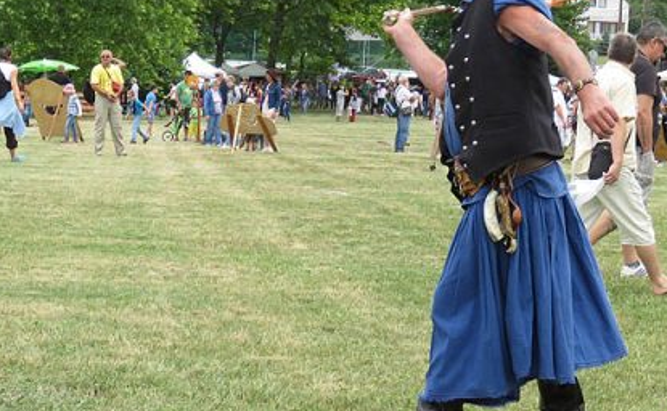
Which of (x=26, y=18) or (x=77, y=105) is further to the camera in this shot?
(x=26, y=18)

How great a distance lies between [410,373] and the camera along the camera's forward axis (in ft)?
21.4

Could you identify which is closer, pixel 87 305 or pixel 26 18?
pixel 87 305

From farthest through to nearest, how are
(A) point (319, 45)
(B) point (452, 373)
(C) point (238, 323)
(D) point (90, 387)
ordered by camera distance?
(A) point (319, 45) > (C) point (238, 323) > (D) point (90, 387) > (B) point (452, 373)

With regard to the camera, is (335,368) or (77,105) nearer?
(335,368)

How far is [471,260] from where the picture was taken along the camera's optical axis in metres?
4.81

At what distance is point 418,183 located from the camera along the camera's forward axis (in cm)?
1958

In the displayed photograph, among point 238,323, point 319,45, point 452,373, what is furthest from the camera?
point 319,45

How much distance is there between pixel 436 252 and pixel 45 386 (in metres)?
5.80

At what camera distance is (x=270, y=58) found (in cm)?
6410

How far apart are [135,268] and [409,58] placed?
5.21 metres

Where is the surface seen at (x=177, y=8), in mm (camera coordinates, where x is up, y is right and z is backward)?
(7932, -6276, -54206)

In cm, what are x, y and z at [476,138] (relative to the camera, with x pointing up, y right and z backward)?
(24, 50, -481)

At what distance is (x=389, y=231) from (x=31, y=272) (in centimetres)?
439

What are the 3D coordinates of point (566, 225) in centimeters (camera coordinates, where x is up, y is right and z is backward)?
(-7, 84, -495)

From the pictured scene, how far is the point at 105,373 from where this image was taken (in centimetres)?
626

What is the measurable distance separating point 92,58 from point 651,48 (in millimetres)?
41135

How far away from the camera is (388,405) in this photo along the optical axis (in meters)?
5.88

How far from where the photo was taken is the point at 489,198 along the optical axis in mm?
4770

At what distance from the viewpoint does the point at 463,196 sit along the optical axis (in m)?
4.98

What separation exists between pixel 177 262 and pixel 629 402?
485cm

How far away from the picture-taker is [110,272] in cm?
958

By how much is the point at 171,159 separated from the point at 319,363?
17.4 meters
